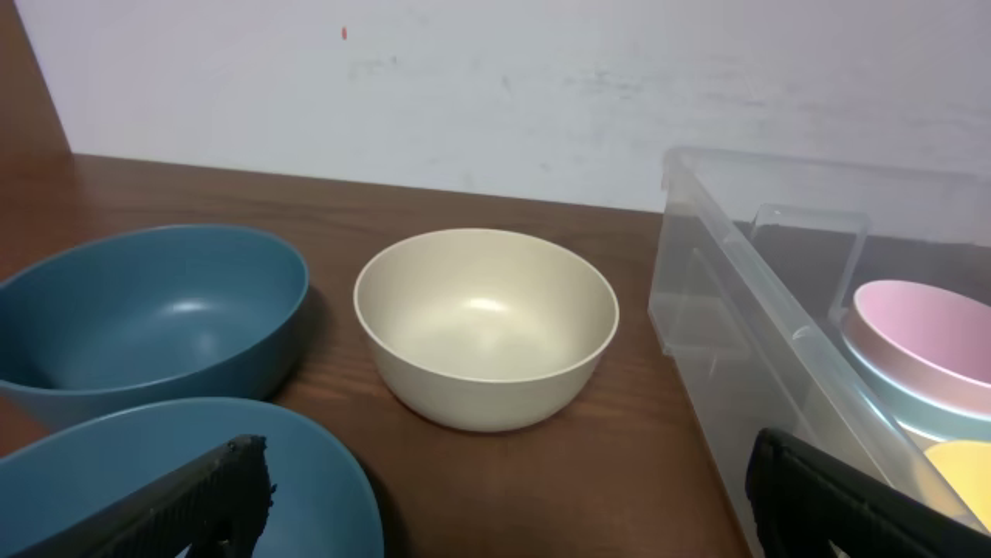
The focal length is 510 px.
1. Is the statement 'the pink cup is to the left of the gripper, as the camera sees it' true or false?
false
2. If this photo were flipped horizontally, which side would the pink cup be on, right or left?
left
